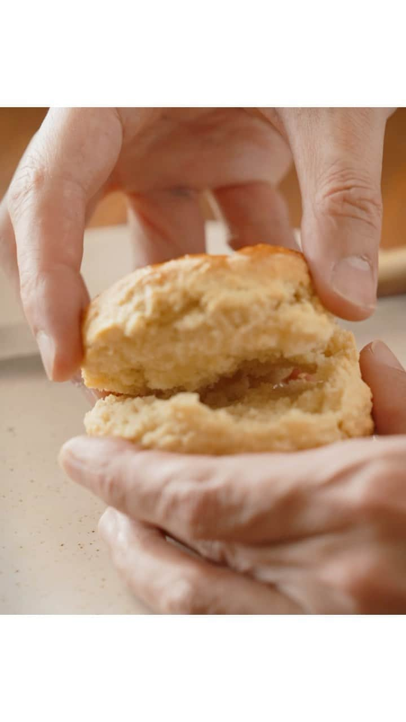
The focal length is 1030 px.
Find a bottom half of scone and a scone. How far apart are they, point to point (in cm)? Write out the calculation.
Bottom half of scone: at (249, 408), depth: about 24.4 cm
Scone: at (223, 358), depth: about 23.7 cm
Offset in the image plane: about 1.3 cm
Depth offset = 24.4 - 23.7 = 0.7 cm
Total distance = sqrt(offset in the image plane^2 + depth offset^2) = sqrt(1.3^2 + 0.7^2) = 1.5 cm
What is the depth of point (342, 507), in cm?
21.3
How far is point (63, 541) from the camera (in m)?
0.270
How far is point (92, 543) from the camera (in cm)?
26.9
